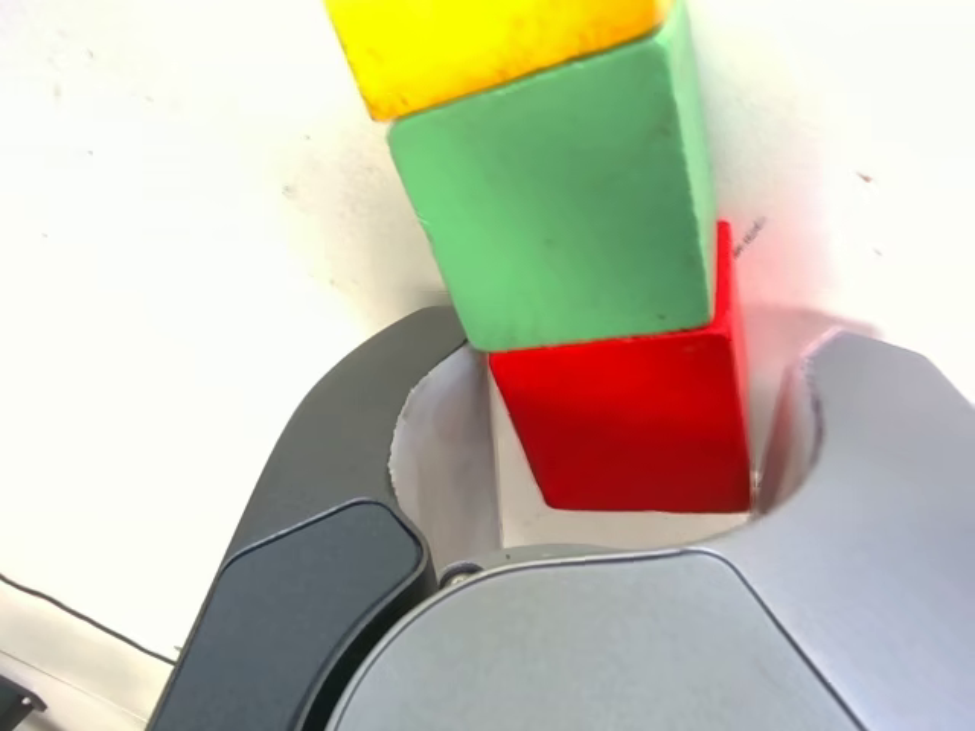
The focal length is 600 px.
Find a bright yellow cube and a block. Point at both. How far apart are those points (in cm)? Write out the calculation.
Bright yellow cube: at (421, 54), depth ≈ 7.5 cm
Block: at (559, 189), depth ≈ 8.1 cm
Gap in the image plane ≈ 2.4 cm
Depth gap = 8.1 − 7.5 = 0.6 cm
Total distance = √(gap in the image plane² + depth gap²) = √(2.4² + 0.6²) = 2.5 cm
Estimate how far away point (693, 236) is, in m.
0.080
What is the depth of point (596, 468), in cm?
11.1
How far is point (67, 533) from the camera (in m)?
0.324
